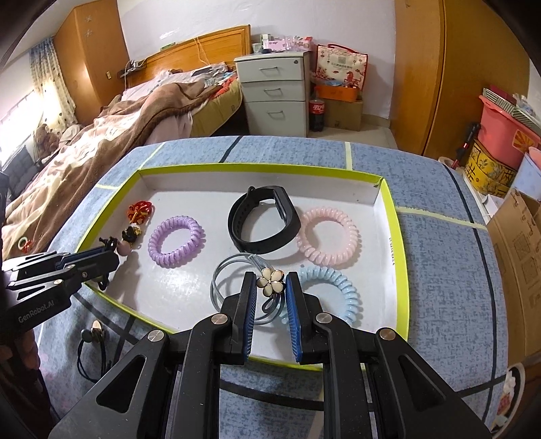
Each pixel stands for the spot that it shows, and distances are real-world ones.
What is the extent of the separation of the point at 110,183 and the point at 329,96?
136.0 cm

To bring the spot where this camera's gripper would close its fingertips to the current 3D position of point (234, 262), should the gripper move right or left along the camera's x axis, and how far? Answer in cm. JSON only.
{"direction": "left", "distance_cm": 2.7}

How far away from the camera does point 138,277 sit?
0.513 ft

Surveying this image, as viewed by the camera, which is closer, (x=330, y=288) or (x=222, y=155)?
(x=330, y=288)

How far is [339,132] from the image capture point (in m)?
1.29

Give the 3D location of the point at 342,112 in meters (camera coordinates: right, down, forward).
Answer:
(0.503, -0.787, 1.218)

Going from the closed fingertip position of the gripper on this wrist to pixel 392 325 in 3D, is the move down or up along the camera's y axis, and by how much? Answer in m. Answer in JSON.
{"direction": "down", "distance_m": 0.022}

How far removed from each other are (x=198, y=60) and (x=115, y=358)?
1.89m

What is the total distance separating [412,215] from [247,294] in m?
0.17

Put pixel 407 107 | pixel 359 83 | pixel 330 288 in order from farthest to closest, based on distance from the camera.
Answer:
pixel 359 83
pixel 407 107
pixel 330 288

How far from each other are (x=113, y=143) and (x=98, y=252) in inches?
28.33

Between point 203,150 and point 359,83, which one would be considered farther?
point 359,83

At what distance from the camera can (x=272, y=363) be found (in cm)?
8.6

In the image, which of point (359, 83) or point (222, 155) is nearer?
point (222, 155)

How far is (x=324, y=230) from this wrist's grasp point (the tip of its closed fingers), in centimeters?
6.6

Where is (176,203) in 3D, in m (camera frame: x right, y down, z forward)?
(-0.101, -0.026, 0.212)

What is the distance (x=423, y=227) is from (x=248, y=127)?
4.339 feet

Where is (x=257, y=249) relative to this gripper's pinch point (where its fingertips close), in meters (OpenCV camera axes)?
(-0.009, -0.021, 0.016)

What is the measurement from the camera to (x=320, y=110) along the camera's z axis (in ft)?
3.87

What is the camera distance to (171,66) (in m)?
1.28

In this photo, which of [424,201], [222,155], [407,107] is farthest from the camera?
[407,107]

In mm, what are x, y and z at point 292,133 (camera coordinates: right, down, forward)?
(153, -599, 1229)

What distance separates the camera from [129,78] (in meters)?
1.38

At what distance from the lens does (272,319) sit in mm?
122

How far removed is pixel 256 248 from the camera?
0.15 meters

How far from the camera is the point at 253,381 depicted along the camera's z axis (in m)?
0.10

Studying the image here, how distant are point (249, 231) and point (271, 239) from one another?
0.122 ft
